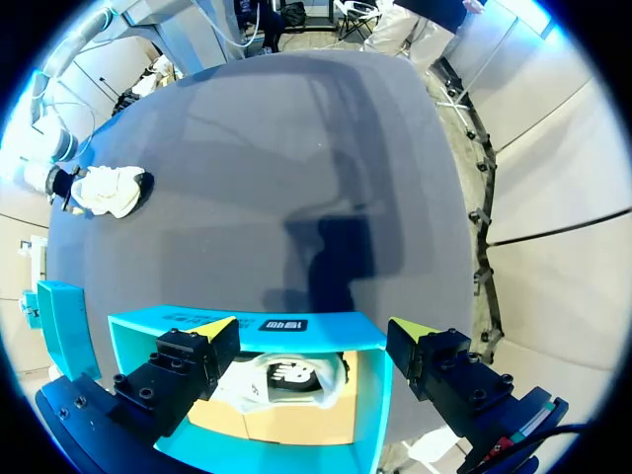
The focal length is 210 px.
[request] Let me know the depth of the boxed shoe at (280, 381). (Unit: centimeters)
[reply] 24.0
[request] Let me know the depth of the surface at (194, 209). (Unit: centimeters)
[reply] 33.5
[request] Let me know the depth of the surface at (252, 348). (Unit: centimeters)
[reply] 17.0
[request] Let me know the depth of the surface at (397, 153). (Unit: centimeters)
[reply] 34.5
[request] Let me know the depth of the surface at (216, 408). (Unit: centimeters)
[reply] 27.6
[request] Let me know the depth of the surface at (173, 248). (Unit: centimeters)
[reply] 32.6
